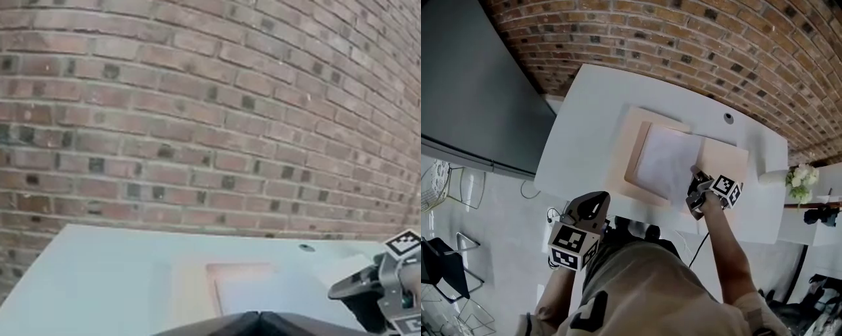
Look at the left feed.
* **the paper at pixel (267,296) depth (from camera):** 39 cm.
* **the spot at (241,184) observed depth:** 67 cm.
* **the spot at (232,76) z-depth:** 60 cm.
